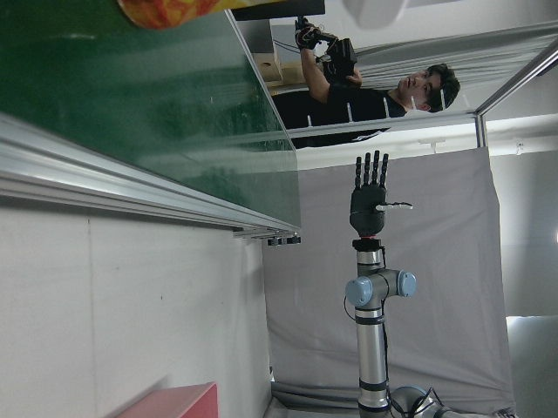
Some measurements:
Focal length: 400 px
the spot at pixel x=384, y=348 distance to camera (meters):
1.2
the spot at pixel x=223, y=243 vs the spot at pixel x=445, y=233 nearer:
spot at pixel x=223, y=243
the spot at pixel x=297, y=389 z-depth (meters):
1.7
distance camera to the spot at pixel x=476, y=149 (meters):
1.6
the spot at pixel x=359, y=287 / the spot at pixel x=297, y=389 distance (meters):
0.8
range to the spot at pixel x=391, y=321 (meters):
1.6
